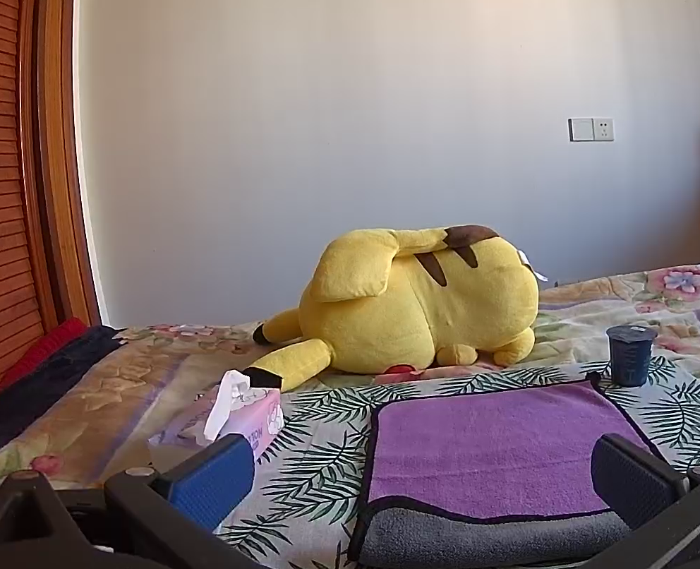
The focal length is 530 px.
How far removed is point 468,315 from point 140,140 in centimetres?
149.7

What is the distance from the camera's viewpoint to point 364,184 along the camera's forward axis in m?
1.75

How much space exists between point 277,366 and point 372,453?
25.2cm

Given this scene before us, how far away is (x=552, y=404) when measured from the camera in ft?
1.82

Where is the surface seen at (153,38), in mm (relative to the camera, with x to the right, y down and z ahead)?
(-748, -901, 1693)

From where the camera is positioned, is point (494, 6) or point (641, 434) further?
point (494, 6)

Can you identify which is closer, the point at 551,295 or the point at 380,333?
the point at 380,333

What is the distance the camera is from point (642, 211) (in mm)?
1676

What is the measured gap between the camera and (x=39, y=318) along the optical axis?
0.87 metres

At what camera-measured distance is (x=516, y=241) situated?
174.7 centimetres

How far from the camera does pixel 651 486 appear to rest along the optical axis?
0.296 ft

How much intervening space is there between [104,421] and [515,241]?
146.8 centimetres

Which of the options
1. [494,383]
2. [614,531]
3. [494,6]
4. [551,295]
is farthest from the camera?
[494,6]

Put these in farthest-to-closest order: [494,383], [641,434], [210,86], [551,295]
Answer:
[210,86] > [551,295] > [494,383] > [641,434]

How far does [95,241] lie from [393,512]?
1855 mm

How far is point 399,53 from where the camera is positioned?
165.0 centimetres

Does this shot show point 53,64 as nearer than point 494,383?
No

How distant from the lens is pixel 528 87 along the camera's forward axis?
5.375ft

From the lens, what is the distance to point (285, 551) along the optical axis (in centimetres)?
36.4

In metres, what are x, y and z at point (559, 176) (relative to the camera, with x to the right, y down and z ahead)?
(0.713, -0.384, 1.689)

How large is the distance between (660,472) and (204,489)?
0.327 feet

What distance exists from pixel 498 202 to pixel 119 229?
1.38 meters

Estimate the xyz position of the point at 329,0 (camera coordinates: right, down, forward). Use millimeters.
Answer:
(-101, -976, 1625)
